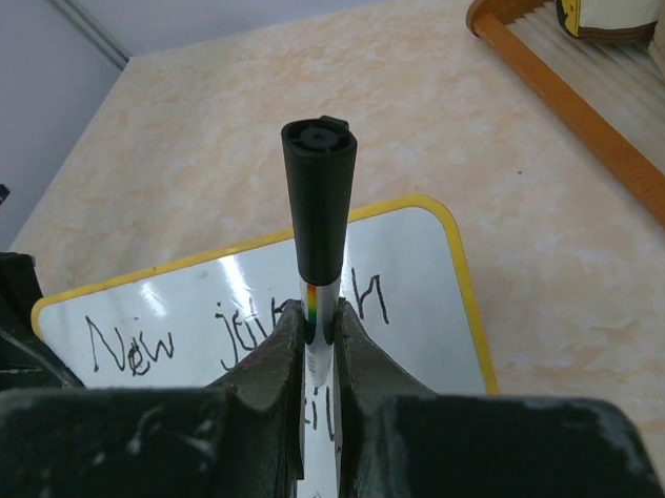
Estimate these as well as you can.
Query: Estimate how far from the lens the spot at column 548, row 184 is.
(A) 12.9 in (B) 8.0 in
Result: A
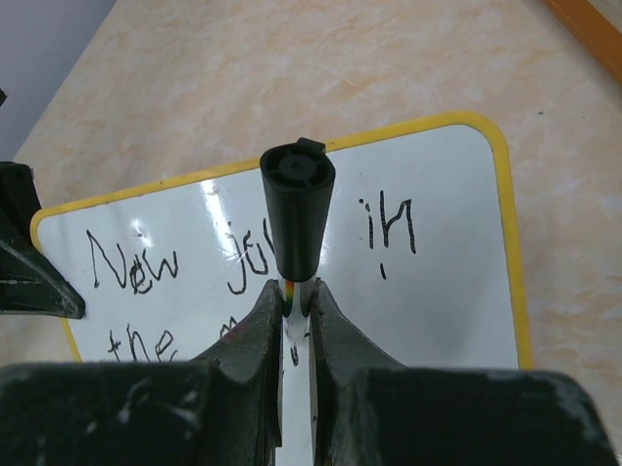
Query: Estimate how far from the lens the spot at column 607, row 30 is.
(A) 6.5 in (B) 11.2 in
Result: B
